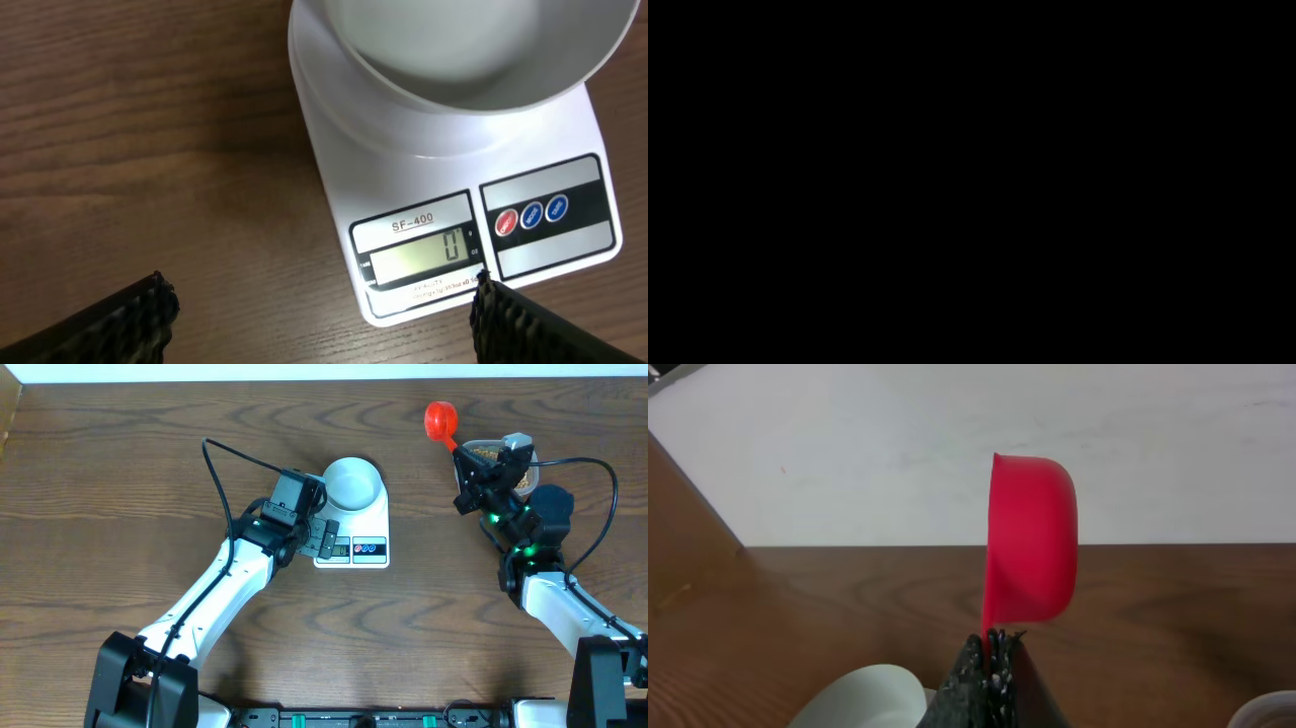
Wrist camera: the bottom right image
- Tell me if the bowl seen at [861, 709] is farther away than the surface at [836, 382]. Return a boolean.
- false
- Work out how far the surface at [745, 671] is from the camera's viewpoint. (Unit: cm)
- 53.8 centimetres
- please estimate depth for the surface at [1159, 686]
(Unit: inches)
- 11.9 inches
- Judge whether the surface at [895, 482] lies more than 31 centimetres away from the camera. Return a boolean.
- true
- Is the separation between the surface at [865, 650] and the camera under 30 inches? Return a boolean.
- true
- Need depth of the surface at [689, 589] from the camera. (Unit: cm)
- 88.7 centimetres
